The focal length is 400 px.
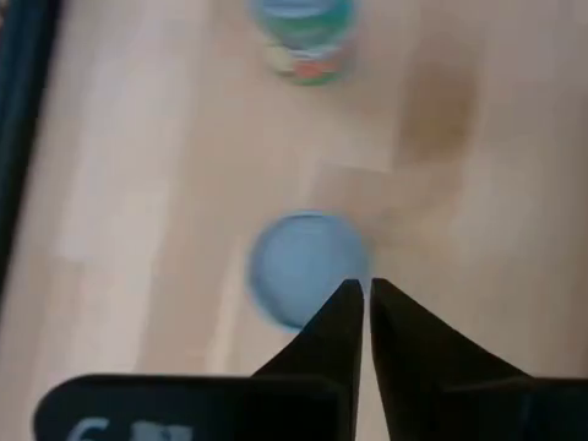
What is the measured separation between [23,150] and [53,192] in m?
0.034

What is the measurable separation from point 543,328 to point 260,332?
184 mm

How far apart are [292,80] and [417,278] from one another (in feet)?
0.511

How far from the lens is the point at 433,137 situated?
0.844 feet

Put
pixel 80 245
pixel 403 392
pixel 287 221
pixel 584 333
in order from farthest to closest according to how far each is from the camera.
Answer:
1. pixel 80 245
2. pixel 584 333
3. pixel 287 221
4. pixel 403 392

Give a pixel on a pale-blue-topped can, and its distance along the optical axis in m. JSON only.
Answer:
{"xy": [297, 265], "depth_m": 0.215}

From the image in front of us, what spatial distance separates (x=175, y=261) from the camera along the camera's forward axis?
274mm

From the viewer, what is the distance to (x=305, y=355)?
0.064 meters

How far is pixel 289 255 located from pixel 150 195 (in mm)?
121

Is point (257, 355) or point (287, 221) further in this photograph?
point (257, 355)

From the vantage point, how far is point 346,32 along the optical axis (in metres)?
0.223

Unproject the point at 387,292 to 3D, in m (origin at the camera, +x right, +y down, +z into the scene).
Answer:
(0.023, 0.017, 0.094)

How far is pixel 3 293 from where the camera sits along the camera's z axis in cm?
28.8

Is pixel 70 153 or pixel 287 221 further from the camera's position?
pixel 70 153

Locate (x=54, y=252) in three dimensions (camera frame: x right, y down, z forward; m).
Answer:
(-0.165, 0.023, 0.286)

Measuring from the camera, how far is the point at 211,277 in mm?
271

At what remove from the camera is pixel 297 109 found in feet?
0.885

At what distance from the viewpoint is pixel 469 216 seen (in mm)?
251
